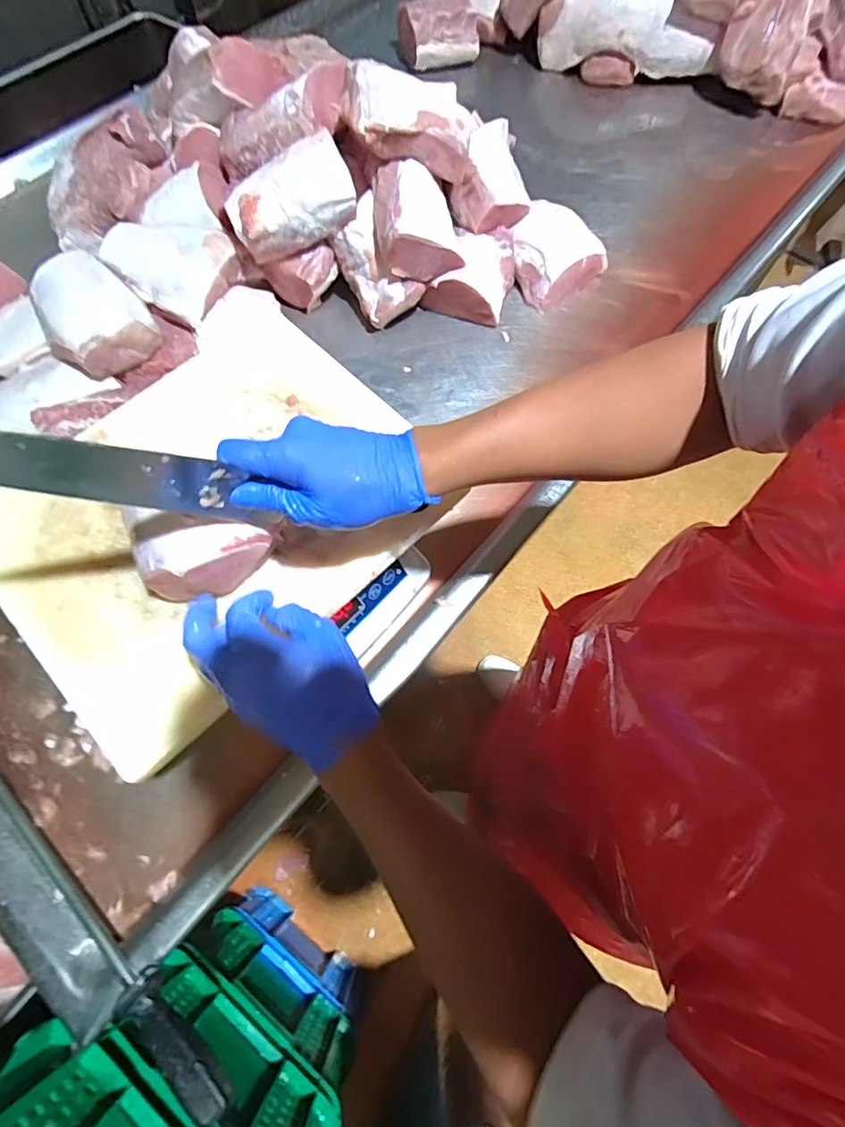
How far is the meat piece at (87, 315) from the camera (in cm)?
67.3
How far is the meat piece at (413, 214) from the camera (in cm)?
71.4
